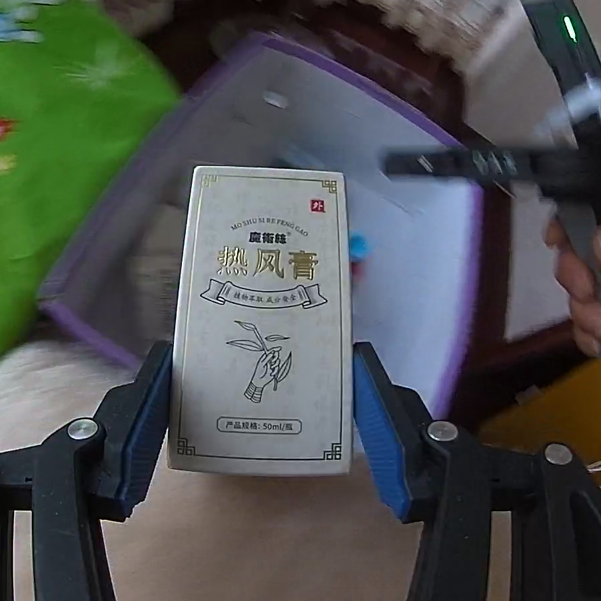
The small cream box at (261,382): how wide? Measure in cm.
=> 5.0 centimetres.
